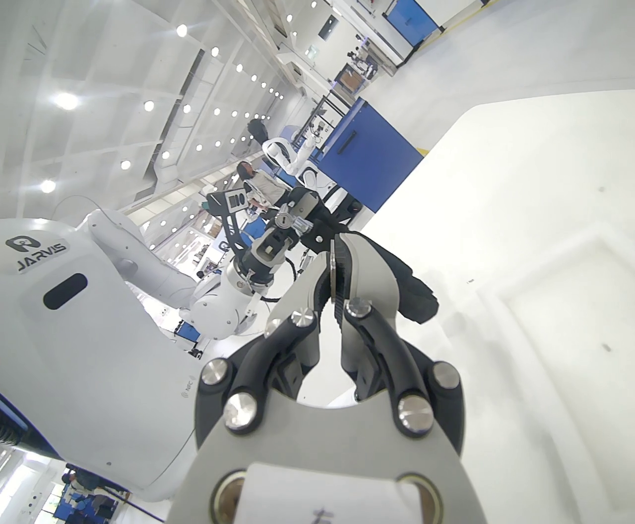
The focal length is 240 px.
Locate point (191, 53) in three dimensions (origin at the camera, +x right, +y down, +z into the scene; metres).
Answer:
(-2.312, -3.413, 3.907)

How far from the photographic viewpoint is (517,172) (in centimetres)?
42.0

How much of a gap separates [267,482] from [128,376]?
0.427m

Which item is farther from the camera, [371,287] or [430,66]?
[430,66]

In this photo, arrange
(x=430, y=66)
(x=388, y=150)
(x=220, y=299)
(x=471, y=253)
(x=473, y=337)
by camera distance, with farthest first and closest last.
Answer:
(x=430, y=66) > (x=388, y=150) > (x=471, y=253) > (x=220, y=299) > (x=473, y=337)

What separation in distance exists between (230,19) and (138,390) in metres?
6.049

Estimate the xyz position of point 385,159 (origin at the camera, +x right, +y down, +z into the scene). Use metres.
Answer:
(0.332, -0.483, 1.271)

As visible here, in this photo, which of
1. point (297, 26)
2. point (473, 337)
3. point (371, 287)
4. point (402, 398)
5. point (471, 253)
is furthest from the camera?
point (297, 26)

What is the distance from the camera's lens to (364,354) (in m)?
0.084

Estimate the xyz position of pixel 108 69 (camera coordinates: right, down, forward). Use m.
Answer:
(-2.854, -2.379, 2.822)

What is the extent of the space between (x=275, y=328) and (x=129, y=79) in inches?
192.47

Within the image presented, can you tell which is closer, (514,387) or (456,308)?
(514,387)

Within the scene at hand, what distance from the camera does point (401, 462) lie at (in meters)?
0.048

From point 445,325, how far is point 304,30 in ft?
24.531

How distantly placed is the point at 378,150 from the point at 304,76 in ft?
19.022

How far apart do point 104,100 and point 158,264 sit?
422.6cm

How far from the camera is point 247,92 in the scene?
5.691 metres

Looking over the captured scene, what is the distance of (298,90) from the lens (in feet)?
19.183

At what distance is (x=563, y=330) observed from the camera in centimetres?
24.4

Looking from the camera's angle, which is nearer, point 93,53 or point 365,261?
point 365,261

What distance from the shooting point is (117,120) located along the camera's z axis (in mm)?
3385

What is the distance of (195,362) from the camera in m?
0.430

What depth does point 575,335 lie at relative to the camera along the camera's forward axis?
0.233 m
